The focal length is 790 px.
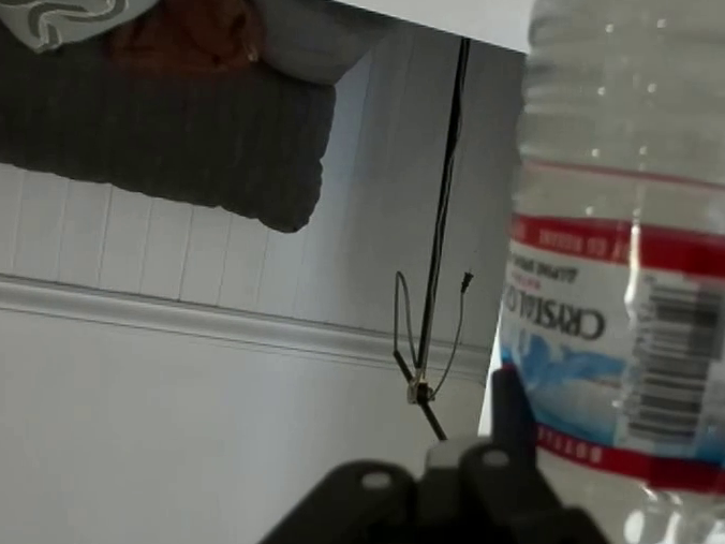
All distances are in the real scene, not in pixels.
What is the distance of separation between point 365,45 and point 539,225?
1.08 metres

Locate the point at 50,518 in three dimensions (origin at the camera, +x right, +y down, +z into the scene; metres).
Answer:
(-0.680, 0.551, 1.854)

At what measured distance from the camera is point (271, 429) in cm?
187.0

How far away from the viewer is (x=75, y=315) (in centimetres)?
182.1

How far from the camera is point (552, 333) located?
0.13 metres

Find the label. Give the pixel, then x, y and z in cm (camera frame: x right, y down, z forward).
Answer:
(678, 366), at (5.1, 1.5, 12.0)

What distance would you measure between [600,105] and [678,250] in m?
0.03

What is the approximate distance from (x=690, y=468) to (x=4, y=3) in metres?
1.35

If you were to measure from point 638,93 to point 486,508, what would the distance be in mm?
67

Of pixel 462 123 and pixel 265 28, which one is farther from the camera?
pixel 462 123

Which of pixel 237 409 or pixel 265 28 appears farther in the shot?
pixel 237 409

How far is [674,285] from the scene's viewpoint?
118mm

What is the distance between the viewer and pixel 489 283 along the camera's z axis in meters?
1.80

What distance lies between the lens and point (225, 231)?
181.1cm

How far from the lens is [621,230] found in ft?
0.40

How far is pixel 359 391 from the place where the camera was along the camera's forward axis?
187.4 centimetres

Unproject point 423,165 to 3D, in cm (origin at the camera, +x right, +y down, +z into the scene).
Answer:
(13.8, -23.6, 176.9)

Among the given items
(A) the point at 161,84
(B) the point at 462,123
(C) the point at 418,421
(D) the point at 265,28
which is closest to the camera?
(D) the point at 265,28
